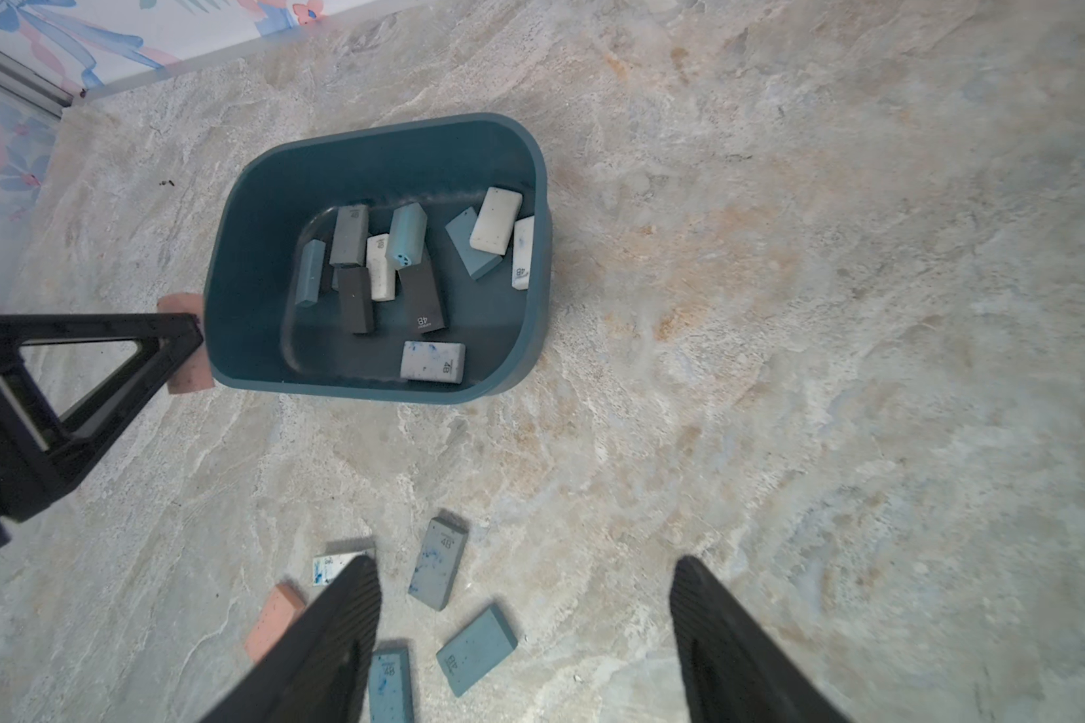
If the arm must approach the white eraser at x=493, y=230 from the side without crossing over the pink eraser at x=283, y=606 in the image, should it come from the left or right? right
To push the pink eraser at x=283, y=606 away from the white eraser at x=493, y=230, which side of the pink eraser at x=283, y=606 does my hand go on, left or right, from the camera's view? right
